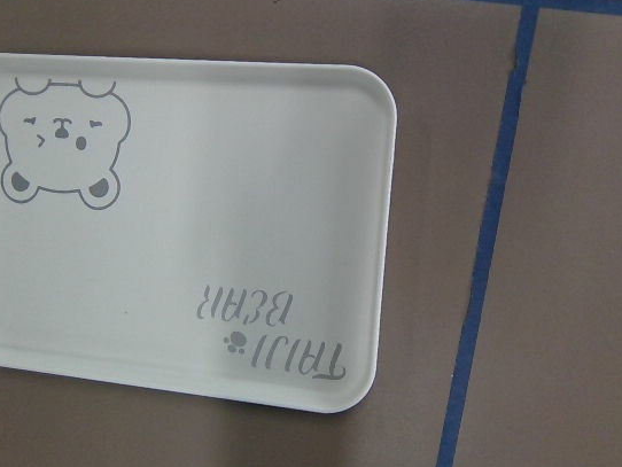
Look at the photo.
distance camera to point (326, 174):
0.35m.
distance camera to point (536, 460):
0.34m.
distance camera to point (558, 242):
0.33m.
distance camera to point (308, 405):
0.35m.
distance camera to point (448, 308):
0.34m.
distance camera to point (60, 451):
0.39m.
